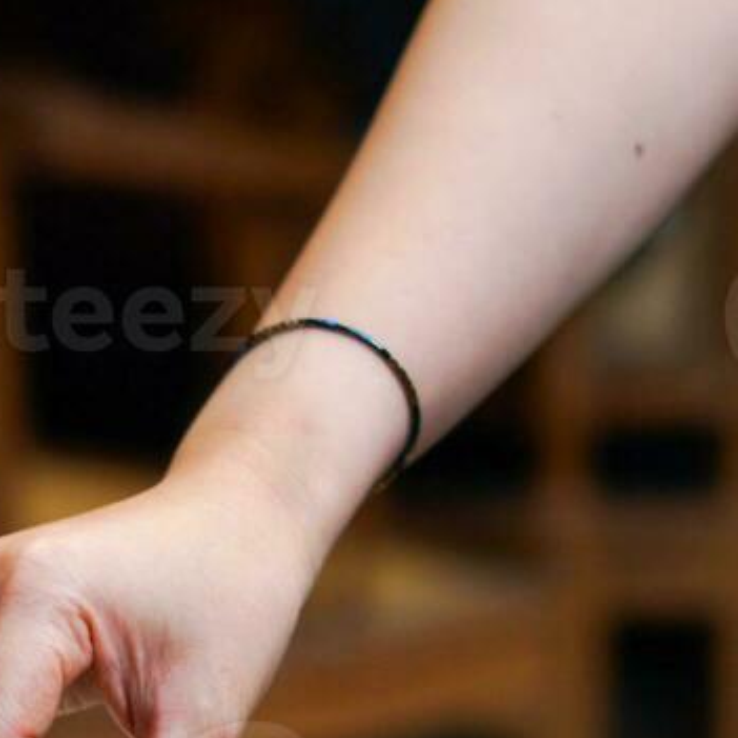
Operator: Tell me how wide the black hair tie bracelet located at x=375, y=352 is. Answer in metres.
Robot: 0.053 m.
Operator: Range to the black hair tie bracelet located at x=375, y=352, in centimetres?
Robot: 109.6 cm.
